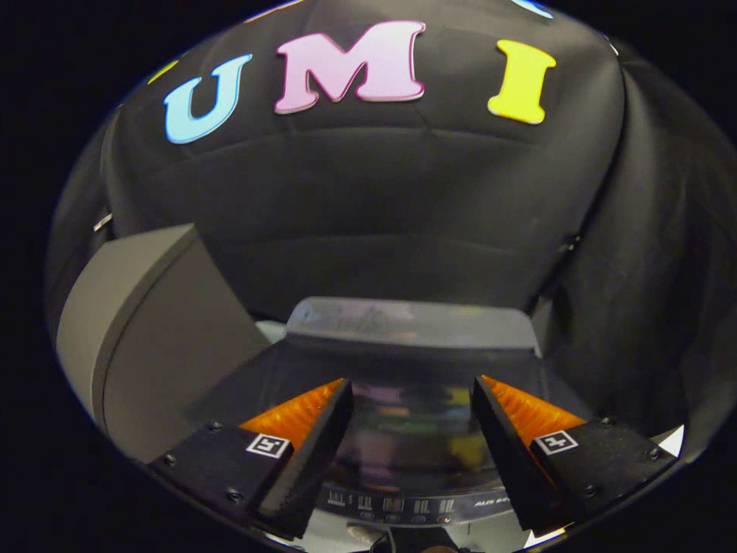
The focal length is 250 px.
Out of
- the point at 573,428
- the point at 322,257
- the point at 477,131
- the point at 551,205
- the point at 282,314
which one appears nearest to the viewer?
the point at 573,428

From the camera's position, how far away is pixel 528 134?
0.42 metres

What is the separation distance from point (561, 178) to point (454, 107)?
0.38m

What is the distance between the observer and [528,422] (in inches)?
3.03

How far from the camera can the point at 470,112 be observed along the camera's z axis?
0.42 meters

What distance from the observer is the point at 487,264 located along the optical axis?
0.75m

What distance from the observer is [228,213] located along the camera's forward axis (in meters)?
0.72

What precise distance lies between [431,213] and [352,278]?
1.223ft

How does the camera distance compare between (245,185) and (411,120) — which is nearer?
(411,120)

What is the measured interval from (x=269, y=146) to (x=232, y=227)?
356 mm

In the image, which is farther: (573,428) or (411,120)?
(411,120)

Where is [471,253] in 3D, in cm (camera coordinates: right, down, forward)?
(32.0, -8.6, 72.3)

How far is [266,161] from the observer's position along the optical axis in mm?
578

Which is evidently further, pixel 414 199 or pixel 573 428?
pixel 414 199

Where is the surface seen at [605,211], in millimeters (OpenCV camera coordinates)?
(703, -242, 461)

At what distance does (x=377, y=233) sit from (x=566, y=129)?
66.7cm

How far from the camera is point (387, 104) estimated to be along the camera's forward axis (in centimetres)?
43.9

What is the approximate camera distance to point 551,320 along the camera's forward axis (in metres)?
0.75

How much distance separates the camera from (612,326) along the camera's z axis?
450 millimetres

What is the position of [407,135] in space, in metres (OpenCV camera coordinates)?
(0.075, -0.390, 0.498)

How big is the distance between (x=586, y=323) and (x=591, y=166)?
1.955 ft

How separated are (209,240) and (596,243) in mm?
1371

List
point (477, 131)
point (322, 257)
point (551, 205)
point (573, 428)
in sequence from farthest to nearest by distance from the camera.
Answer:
1. point (322, 257)
2. point (551, 205)
3. point (477, 131)
4. point (573, 428)
